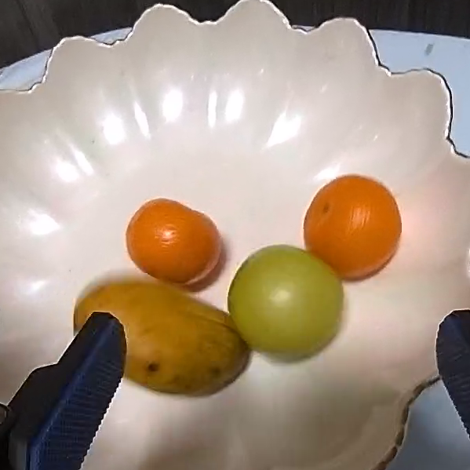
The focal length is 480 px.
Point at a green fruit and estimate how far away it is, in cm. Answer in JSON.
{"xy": [283, 295], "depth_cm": 18.3}
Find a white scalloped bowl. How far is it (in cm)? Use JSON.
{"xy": [235, 114], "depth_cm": 29.1}
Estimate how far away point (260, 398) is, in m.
0.199
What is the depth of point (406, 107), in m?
0.233
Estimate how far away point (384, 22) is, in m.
0.605
